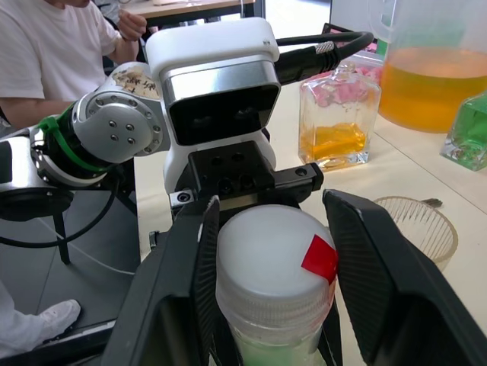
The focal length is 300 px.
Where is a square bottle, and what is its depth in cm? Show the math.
Pixel: (336, 122)
Endpoints: (299, 113), (376, 116)
Size in pixels = sqrt((376 - 299)^2 + (116 - 113)^2) = 77 px
True size ≈ 10.4 cm
Depth = focal length * true size / size in pixels = 300 * 10.4 / 77 = 40.5 cm
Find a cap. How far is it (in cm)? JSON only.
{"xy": [269, 262], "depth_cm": 8.9}
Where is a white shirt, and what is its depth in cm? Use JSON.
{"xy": [54, 53], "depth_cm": 83.9}
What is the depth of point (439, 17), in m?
0.422
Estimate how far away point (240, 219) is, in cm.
10.3
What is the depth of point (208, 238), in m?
0.080
